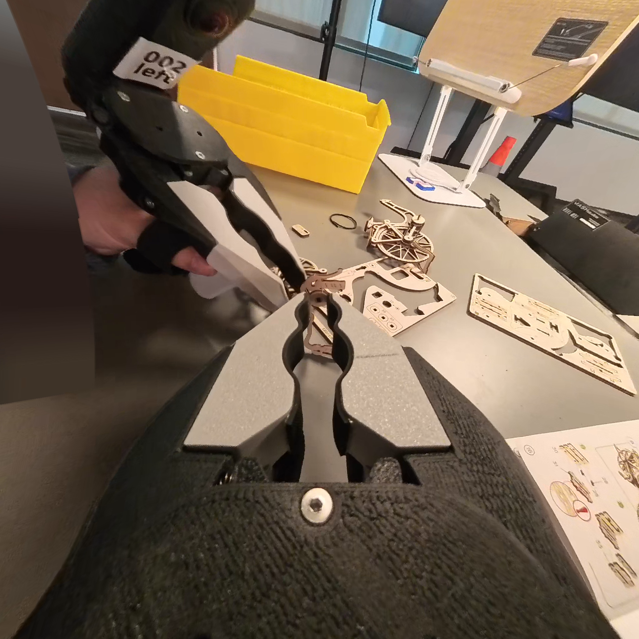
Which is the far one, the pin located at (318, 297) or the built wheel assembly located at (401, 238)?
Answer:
The built wheel assembly is the more distant one.
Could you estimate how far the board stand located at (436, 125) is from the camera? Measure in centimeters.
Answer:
Around 55.9 cm.
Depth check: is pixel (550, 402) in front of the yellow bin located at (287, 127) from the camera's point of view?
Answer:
Yes
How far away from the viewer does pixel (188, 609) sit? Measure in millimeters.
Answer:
39 mm or so.
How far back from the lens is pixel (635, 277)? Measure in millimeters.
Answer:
That's 406 mm.
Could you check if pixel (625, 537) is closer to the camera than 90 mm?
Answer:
No
